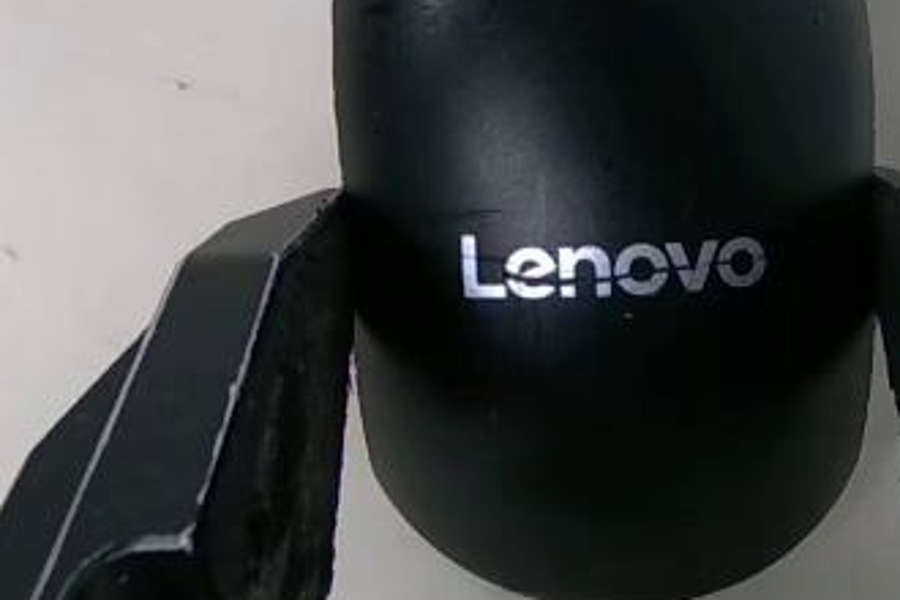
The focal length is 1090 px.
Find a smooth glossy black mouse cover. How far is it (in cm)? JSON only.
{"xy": [601, 31], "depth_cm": 9.2}
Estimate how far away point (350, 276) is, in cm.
9.6
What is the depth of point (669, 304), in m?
0.087
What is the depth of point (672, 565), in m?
0.094
